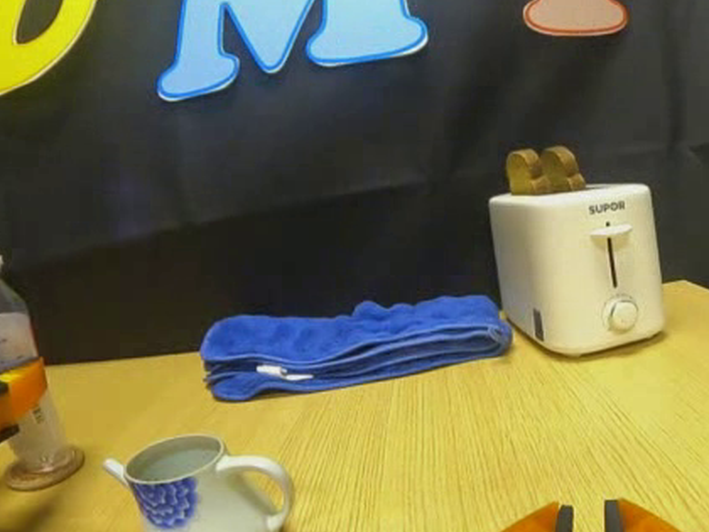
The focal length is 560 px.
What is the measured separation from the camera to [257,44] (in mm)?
672

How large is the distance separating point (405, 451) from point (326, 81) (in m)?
0.52

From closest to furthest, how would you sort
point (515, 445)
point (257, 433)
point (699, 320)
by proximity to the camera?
point (515, 445) → point (257, 433) → point (699, 320)

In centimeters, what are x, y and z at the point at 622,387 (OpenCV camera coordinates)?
(19.7, 10.7, 36.4)

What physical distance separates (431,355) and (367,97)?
37.6 centimetres

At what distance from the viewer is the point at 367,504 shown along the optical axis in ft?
0.93

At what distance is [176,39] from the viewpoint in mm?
682

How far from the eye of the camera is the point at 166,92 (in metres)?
0.69

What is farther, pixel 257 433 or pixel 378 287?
pixel 378 287

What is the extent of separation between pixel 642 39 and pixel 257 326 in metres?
0.69

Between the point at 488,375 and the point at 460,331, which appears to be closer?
the point at 488,375

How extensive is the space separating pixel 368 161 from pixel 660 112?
419mm

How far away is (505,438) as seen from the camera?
1.076ft

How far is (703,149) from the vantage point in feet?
2.07

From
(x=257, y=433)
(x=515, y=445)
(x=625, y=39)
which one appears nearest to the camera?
(x=515, y=445)

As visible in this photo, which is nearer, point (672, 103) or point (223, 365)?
point (223, 365)

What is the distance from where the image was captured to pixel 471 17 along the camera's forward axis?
65.2cm

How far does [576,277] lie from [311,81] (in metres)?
0.45

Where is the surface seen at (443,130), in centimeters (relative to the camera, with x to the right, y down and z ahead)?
(10.5, -19.5, 67.3)

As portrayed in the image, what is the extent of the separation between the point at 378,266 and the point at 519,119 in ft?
0.93

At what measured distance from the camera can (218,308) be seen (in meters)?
0.73

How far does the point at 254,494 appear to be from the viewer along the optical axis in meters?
0.25

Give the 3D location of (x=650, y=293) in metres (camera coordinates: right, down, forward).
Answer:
(0.266, 0.028, 0.439)
